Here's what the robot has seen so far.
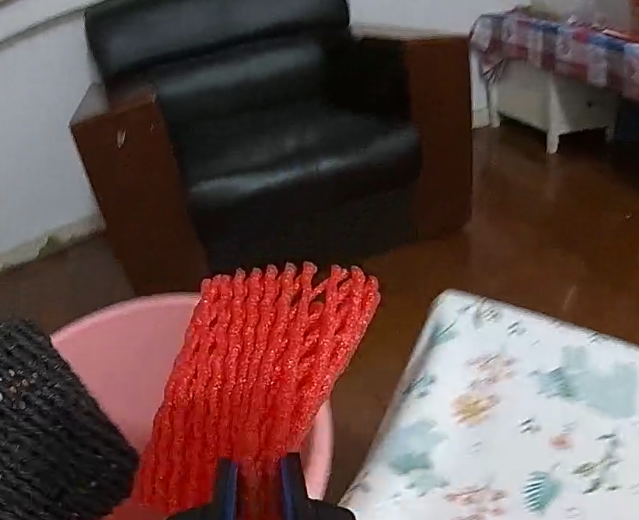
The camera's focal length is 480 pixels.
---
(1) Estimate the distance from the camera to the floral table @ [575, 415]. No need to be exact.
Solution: ~22 centimetres.
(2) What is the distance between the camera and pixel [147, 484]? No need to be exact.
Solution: ~13 centimetres.
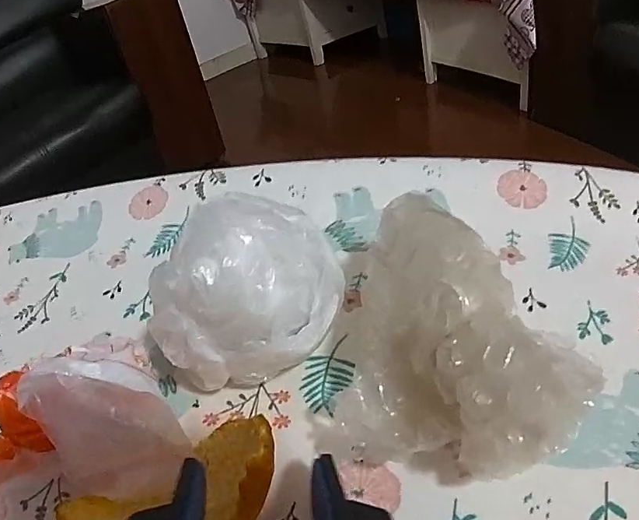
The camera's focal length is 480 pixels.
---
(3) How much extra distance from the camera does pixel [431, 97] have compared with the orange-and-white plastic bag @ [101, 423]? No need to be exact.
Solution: ~135 centimetres.
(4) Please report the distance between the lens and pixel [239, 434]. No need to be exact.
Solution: ~11 centimetres.
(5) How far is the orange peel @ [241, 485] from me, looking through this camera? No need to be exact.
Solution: ~11 centimetres.
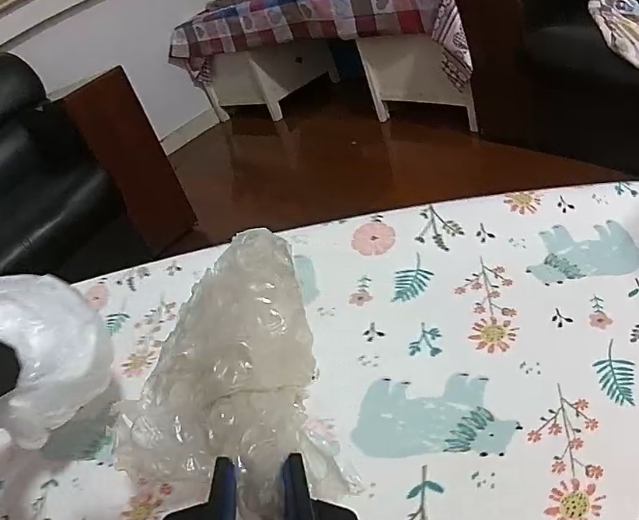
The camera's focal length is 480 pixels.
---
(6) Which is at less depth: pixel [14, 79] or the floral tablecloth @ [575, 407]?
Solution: The floral tablecloth @ [575, 407].
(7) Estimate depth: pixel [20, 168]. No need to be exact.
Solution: ~129 centimetres.
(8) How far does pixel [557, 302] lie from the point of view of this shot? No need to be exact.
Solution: ~20 centimetres.
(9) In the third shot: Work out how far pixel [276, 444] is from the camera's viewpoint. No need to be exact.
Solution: ~10 centimetres.
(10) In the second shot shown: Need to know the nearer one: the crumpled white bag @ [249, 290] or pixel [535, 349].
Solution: Pixel [535, 349].
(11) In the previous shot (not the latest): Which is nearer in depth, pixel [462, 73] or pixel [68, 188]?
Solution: Pixel [68, 188].
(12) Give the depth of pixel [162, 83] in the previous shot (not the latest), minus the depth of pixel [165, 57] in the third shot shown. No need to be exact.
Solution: -85 centimetres.
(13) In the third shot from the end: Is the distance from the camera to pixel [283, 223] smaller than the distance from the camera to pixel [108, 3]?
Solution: Yep.
